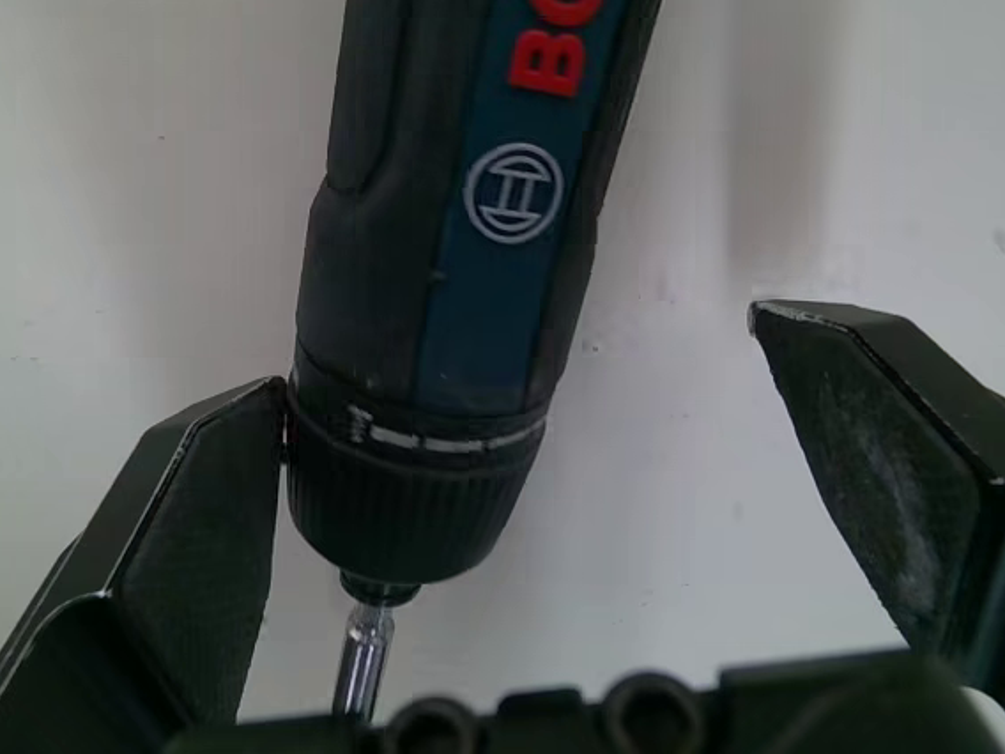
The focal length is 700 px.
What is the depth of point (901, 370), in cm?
7.1
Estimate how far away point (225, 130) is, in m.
0.102
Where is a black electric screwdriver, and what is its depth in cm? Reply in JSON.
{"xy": [498, 27], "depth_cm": 7.0}
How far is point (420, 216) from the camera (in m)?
0.078
